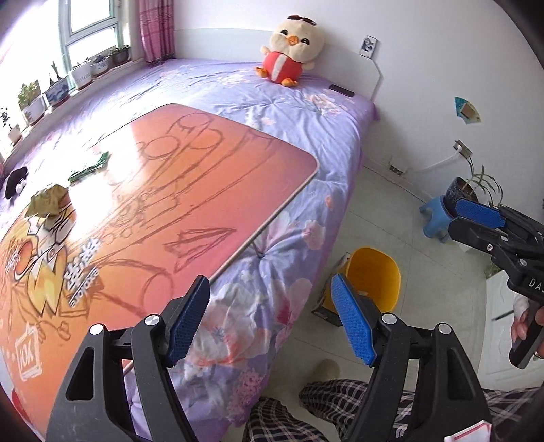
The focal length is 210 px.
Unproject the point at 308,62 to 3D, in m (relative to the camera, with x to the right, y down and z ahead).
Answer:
(0.225, -0.959, 0.960)

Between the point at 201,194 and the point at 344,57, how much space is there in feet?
4.423

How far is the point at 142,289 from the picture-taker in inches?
5.90

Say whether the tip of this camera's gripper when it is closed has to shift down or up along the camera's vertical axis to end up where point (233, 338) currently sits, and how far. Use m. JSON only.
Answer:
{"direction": "down", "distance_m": 0.181}

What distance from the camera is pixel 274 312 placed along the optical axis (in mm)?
399

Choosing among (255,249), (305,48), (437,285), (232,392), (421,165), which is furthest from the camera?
(421,165)

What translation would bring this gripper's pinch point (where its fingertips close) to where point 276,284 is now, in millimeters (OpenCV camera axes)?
(11, 95, 303)

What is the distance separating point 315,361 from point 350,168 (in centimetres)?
78.9

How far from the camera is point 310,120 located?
2.702ft

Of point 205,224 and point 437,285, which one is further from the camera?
point 437,285

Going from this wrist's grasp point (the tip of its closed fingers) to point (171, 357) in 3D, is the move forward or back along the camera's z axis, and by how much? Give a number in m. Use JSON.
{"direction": "back", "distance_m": 0.071}

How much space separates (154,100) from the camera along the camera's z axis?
2.969 feet

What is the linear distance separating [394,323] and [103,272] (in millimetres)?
231

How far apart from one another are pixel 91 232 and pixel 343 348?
0.979m

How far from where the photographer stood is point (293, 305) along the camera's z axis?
1.448 feet

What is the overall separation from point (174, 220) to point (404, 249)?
1.314m

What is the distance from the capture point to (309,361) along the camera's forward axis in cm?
74.2

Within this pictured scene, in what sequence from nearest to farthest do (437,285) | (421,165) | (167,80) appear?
(437,285) → (167,80) → (421,165)

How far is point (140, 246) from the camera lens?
174mm

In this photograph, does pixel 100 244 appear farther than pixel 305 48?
No

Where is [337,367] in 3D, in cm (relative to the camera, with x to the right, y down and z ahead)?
(28.7, 62.6, 71.9)

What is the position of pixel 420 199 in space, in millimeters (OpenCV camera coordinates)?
(1223, -200, 1386)

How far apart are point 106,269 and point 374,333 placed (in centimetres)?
22.0

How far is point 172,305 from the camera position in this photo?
0.275ft

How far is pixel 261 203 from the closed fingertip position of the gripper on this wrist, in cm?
10.3

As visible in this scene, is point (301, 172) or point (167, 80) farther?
point (167, 80)

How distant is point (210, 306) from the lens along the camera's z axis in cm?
37.4
